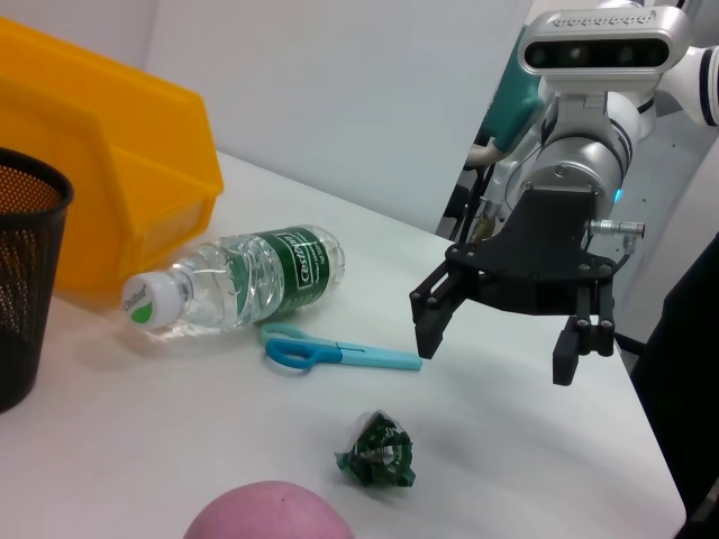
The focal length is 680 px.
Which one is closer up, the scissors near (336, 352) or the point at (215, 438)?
The point at (215, 438), I think.
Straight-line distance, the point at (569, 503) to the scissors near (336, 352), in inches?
Straight line: 6.7 in.
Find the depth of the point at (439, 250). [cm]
The depth is 76.5 cm.
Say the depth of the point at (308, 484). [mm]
The depth is 349 mm.
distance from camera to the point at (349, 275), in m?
Depth: 0.614 m.
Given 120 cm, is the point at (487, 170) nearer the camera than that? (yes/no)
No
